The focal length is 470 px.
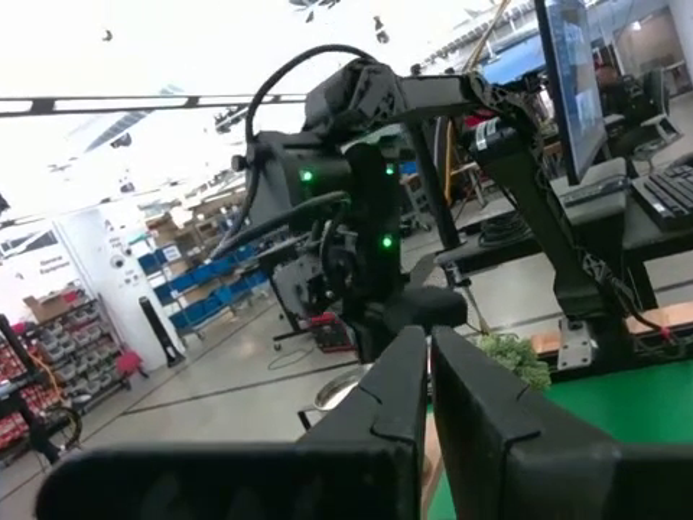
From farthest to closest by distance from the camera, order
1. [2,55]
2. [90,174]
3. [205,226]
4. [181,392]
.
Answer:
[205,226], [90,174], [181,392], [2,55]

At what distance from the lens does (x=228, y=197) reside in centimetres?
605.5

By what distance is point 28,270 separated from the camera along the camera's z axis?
204.61 inches

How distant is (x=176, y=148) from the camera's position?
5850 mm

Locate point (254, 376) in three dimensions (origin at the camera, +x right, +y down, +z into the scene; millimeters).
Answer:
(-820, 1056, 4315)

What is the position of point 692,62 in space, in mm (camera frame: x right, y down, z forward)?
(3850, -2199, 4868)

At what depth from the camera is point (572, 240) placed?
59.4 centimetres

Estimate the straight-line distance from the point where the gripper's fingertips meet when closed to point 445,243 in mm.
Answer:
1135

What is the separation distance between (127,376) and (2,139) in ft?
9.163

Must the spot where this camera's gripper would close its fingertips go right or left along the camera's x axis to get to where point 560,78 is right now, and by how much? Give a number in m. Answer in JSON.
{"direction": "right", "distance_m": 0.408}

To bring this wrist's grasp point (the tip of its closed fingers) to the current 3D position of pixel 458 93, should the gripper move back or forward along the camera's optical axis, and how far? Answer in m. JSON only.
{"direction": "forward", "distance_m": 0.368}

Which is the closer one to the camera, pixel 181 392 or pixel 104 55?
pixel 104 55

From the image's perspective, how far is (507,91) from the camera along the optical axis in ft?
1.743

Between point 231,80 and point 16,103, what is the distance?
2.176 metres

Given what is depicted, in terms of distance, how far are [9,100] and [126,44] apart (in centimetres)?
147.4

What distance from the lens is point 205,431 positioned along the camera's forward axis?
3550 millimetres

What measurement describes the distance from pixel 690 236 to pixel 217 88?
4.301m

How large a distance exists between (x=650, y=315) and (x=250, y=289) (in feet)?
18.209

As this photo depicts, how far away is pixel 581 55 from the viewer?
43.00 inches

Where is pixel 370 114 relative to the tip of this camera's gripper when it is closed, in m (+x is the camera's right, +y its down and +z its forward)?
(0.000, -0.135, 0.262)

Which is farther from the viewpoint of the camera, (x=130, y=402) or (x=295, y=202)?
(x=130, y=402)

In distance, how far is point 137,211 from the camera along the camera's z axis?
5706 mm

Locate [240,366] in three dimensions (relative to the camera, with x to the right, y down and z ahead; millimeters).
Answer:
(-1058, 1073, 4817)

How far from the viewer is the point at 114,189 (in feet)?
18.109

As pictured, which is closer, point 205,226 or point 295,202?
point 295,202

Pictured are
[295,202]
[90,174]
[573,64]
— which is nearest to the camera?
[295,202]

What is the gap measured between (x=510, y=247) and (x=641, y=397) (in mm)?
548
